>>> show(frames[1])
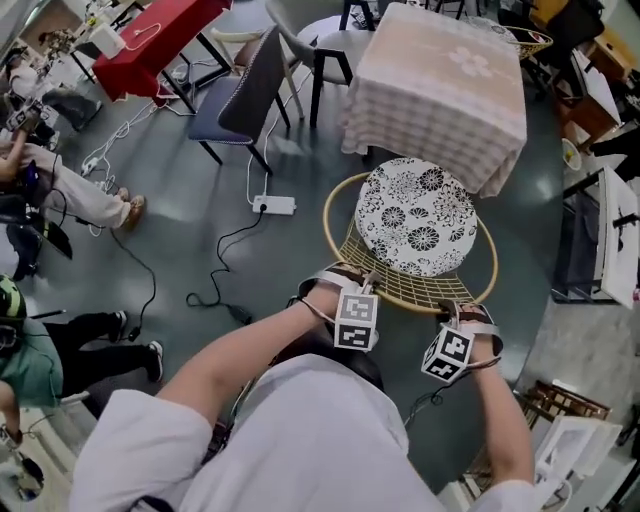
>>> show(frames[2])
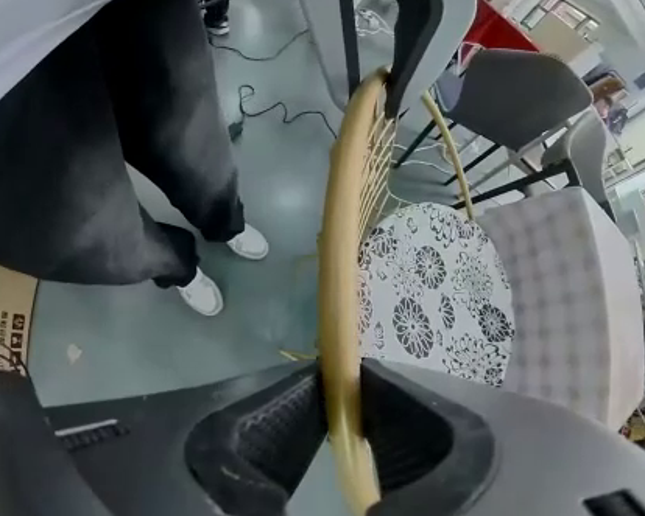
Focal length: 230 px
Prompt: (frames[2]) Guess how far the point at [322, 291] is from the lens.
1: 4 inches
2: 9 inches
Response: 1: 4 inches

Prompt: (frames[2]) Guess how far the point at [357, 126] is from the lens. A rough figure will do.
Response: 4 inches

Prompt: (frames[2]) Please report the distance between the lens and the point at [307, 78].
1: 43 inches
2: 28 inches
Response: 1: 43 inches

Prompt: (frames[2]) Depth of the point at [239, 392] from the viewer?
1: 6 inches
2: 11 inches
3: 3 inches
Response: 3: 3 inches

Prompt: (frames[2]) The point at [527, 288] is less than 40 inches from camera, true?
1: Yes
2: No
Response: 1: Yes

